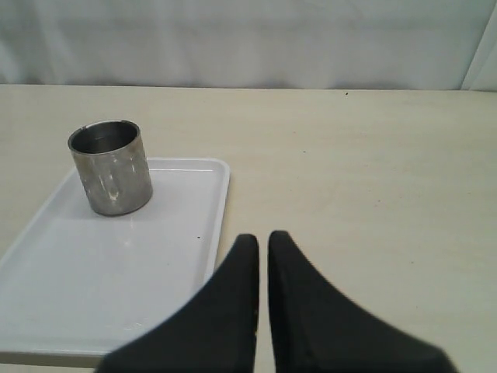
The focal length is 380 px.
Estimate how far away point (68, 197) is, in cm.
43.5
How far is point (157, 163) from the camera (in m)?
0.49
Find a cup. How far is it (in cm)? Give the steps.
Location: (123, 165)
Endpoints: (100, 122), (122, 213)
Span in the image = √((122 − 100)² + (213 − 122)²) = 94 px
Actual span ≈ 10.1 cm
Depth = focal length × actual span ÷ span in the image = 380 × 10.1 ÷ 94 = 40.8 cm
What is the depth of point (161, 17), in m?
0.65
